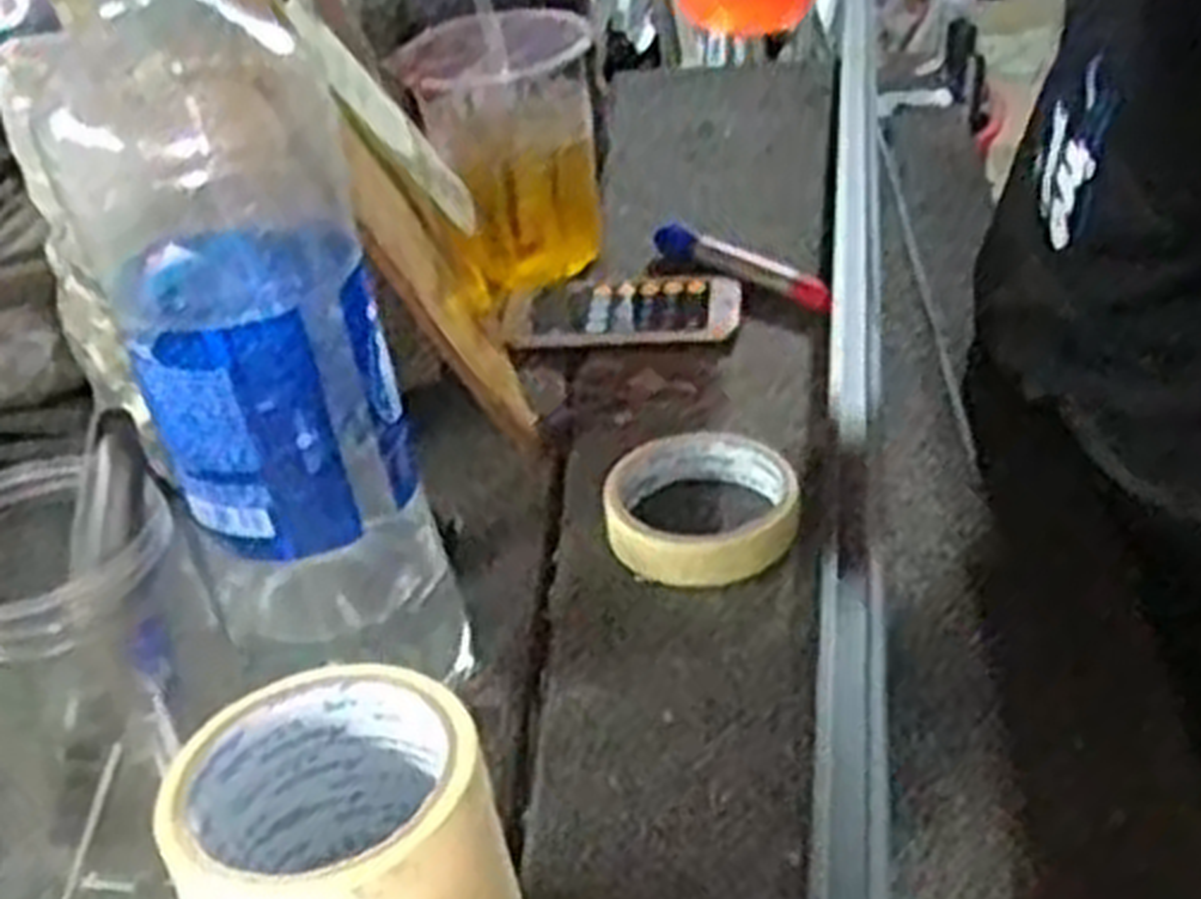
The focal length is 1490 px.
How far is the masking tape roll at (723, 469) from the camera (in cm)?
69.8
